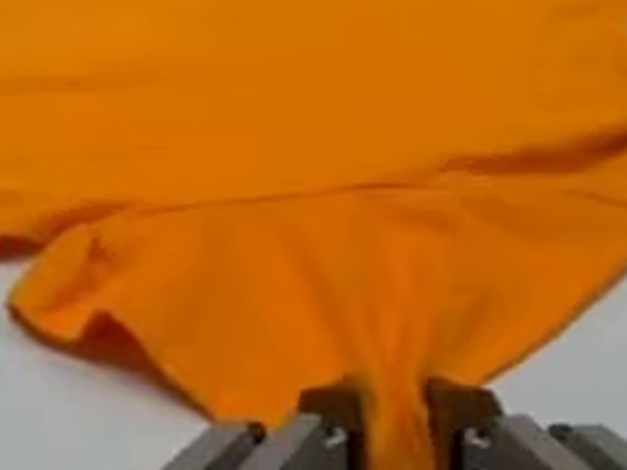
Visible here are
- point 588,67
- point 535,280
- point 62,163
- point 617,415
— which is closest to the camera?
point 617,415

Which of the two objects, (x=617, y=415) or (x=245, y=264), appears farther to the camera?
(x=245, y=264)

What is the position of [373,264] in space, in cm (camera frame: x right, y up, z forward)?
(1.9, -0.9, 27.5)

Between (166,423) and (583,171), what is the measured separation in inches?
7.10

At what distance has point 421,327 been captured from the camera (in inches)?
9.78

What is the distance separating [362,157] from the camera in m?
0.333

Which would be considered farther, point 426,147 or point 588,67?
point 588,67

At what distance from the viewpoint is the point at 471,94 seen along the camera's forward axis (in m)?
0.380

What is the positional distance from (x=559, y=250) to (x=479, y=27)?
0.667ft

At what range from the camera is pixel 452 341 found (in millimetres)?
245

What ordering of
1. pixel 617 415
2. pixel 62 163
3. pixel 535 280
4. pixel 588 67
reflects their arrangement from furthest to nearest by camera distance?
pixel 588 67 → pixel 62 163 → pixel 535 280 → pixel 617 415

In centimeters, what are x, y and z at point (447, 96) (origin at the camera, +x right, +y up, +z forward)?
(5.9, 6.0, 37.8)

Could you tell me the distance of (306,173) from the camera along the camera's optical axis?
325mm

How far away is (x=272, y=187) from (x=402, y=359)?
0.102 metres

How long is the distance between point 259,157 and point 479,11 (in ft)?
0.647

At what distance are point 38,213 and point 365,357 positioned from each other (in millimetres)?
132

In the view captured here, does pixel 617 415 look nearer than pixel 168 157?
Yes

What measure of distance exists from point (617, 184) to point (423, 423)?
13.4 centimetres

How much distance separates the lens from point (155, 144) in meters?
0.348

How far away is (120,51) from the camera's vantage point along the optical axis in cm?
43.5

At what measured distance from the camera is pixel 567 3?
1.553ft

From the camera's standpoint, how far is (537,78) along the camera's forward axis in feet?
1.281

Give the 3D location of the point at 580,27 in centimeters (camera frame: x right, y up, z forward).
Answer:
(13.7, 10.6, 44.2)
